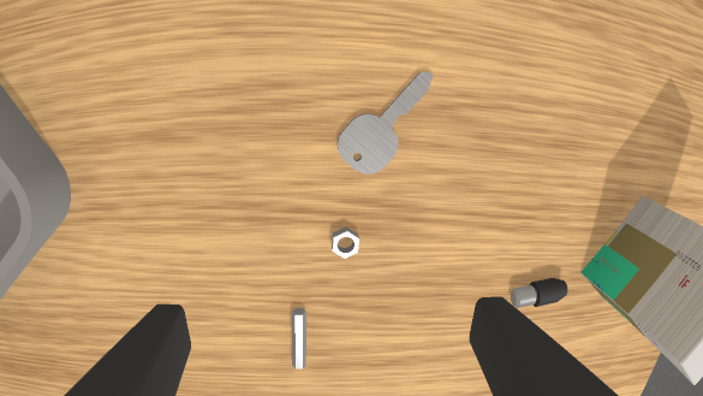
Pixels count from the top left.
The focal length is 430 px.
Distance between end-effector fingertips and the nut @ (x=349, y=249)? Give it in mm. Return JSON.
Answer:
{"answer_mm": 127}
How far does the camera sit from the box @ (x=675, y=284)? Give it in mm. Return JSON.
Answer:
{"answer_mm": 164}
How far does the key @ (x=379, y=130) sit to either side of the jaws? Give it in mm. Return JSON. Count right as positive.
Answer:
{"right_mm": 27}
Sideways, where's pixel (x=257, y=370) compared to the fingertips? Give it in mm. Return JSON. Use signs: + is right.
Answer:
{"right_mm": -38}
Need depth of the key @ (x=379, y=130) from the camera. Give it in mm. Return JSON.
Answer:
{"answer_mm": 194}
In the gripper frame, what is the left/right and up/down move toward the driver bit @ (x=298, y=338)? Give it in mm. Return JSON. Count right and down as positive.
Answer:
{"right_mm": -13, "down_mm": 90}
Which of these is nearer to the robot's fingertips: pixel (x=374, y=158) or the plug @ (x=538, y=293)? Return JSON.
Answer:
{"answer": "pixel (x=374, y=158)"}
